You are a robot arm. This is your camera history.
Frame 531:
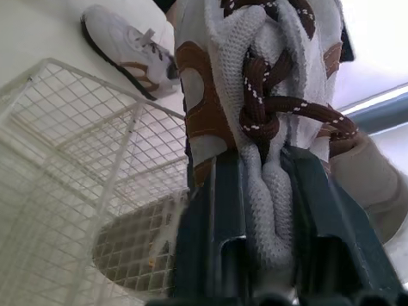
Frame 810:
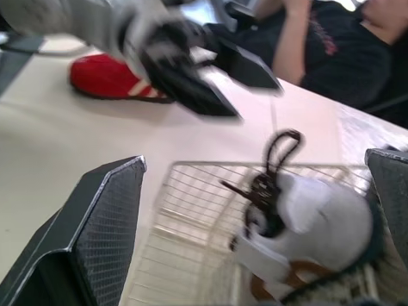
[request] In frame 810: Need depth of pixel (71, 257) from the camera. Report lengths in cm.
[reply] In camera coordinates, pixel (71, 257) has a depth of 6.4cm.
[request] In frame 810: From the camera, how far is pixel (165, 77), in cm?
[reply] The z-distance from the camera to pixel (165, 77) is 25.6cm.
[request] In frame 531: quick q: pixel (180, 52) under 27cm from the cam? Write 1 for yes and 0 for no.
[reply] 1
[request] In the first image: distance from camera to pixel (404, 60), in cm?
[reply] The z-distance from the camera to pixel (404, 60) is 91.8cm.
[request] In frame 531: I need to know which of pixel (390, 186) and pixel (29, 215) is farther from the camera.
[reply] Of pixel (390, 186) and pixel (29, 215), the camera is farther from pixel (29, 215).
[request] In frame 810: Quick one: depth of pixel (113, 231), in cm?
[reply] From where the picture was taken, pixel (113, 231) is about 8.0cm away.
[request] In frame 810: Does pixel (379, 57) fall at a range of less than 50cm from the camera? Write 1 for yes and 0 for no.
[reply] 0
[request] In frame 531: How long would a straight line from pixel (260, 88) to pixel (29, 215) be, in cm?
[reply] The distance from pixel (260, 88) to pixel (29, 215) is 30.5cm.
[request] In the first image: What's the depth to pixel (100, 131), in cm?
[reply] The depth at pixel (100, 131) is 30.9cm.
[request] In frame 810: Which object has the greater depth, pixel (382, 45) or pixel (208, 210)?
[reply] Given pixel (382, 45) and pixel (208, 210), the farther one from the lens is pixel (382, 45).
